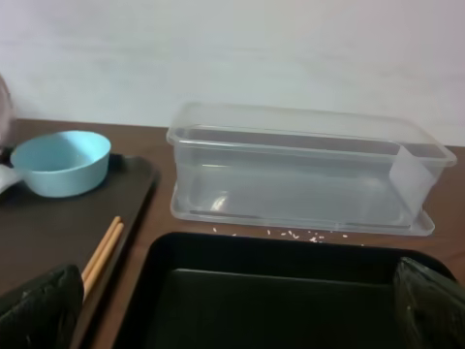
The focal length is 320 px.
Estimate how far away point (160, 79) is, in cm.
57.5
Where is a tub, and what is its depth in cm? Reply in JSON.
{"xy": [300, 170], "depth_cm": 37.3}
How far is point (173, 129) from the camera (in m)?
0.346
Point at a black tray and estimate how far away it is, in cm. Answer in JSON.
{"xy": [292, 301], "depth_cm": 28.8}
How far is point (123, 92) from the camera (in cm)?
59.0
